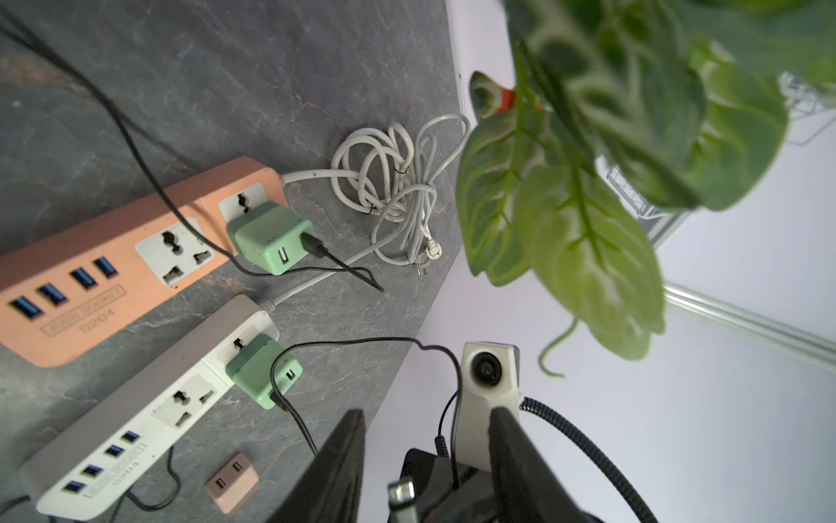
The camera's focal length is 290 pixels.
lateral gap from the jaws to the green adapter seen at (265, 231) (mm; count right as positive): -106
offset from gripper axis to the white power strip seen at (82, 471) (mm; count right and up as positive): -213, -107
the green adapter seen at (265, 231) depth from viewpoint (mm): 200
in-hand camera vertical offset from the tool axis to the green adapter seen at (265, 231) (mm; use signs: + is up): 12
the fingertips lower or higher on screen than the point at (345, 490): higher
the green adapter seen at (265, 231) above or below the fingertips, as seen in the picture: above
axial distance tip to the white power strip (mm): 45
